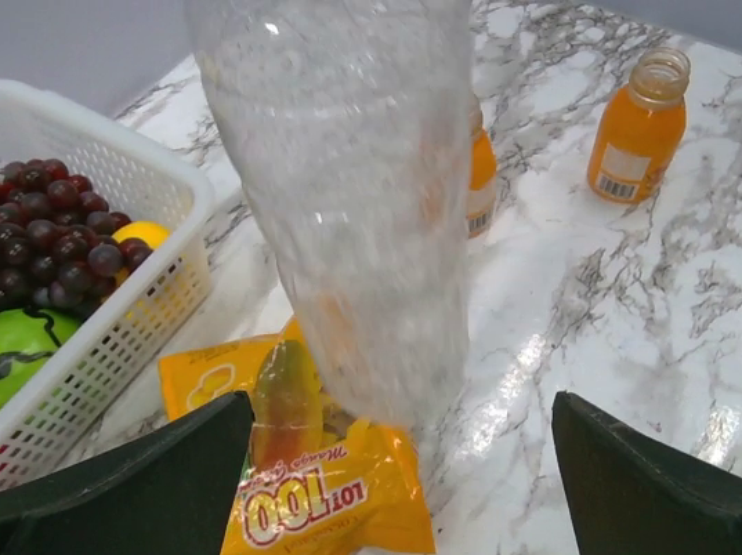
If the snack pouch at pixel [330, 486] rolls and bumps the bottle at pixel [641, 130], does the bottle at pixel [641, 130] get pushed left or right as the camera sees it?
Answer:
right
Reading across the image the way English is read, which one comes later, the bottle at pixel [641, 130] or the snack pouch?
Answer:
the bottle
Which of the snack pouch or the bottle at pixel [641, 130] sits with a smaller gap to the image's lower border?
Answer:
the snack pouch
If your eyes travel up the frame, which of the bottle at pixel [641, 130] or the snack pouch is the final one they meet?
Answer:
the bottle
